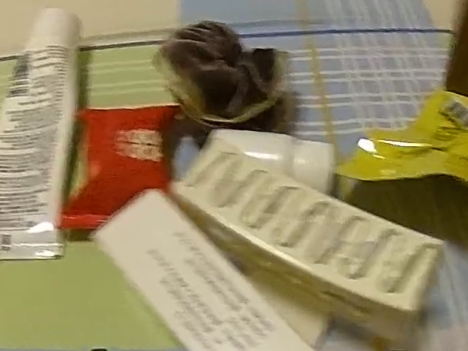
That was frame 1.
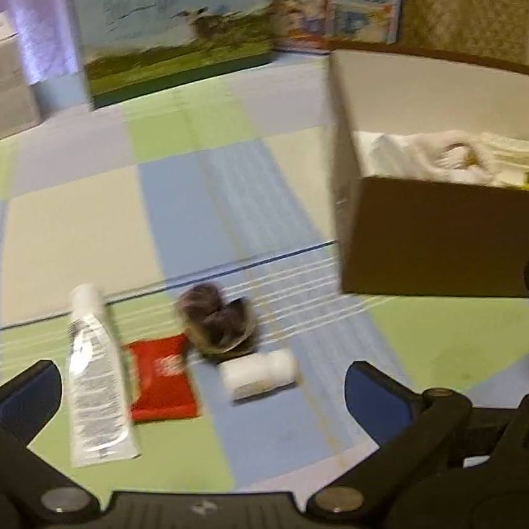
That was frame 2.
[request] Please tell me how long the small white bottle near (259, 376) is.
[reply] About 51 mm.
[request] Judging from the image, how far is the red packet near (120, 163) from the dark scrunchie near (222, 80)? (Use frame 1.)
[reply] Around 52 mm, point to point.
